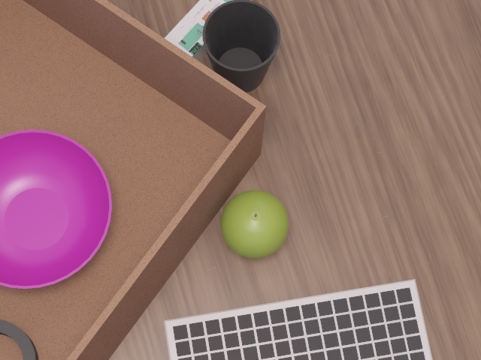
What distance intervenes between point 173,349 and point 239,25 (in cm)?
40.1

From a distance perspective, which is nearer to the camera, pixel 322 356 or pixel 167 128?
pixel 322 356

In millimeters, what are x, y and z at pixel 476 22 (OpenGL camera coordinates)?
(304, 203, -1391)

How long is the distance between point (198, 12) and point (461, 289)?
0.467 metres

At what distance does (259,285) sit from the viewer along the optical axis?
1288 mm

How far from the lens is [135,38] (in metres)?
1.230

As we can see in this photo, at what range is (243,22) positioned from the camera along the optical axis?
1.316m

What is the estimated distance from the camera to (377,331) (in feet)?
4.125

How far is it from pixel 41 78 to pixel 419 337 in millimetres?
562

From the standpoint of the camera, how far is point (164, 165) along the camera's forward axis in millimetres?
1326

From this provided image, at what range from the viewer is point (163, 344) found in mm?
1266

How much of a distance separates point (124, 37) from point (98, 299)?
12.18 inches

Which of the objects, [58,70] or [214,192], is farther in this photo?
[58,70]

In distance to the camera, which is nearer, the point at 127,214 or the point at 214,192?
the point at 214,192

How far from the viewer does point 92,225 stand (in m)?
1.284

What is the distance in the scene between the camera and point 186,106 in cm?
133.3

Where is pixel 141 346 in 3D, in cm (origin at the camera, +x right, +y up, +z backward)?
(-11.6, -19.5, -126.5)
